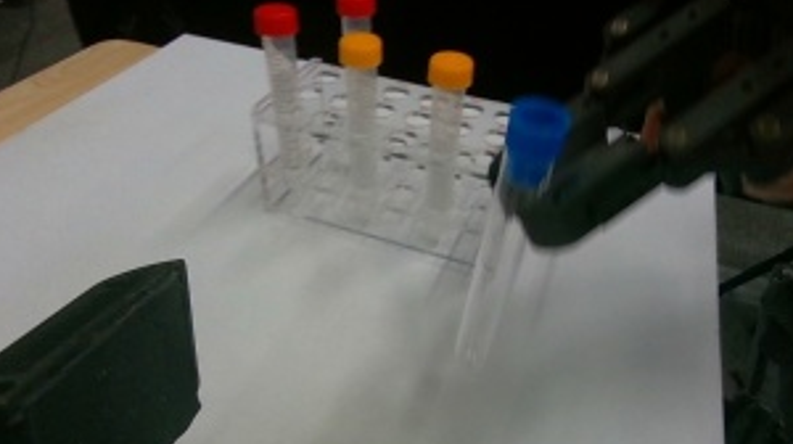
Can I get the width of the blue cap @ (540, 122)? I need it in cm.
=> I'd put it at 1.5 cm.
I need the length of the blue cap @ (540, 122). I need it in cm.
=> Roughly 2.3 cm at its longest.
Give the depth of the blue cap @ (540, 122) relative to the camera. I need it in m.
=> Close to 0.154 m.
